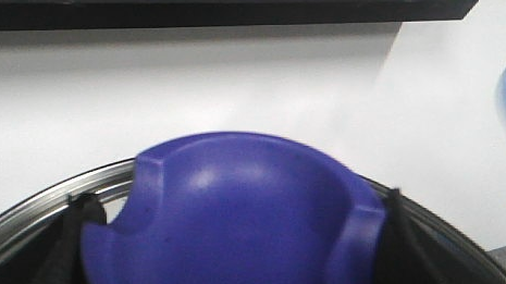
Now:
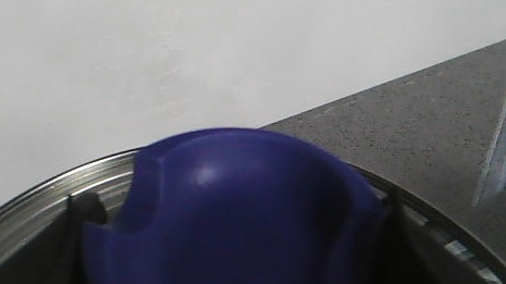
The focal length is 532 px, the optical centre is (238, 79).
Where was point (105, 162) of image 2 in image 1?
moved
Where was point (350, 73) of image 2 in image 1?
hidden
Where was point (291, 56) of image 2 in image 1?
hidden
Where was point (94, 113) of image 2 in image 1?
hidden
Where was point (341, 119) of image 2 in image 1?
out of view
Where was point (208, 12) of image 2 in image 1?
hidden
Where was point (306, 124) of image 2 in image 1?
out of view
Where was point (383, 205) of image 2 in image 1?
on the gripper
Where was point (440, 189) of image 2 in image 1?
out of view
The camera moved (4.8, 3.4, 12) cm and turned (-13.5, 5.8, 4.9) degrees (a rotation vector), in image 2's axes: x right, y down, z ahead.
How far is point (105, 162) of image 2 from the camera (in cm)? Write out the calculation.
Match in image 1: it moved, so can't triangulate
Estimated depth ~ 19.1 cm
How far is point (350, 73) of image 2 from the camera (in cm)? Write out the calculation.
Match in image 1: hidden, so can't triangulate
Estimated depth ~ 54.8 cm
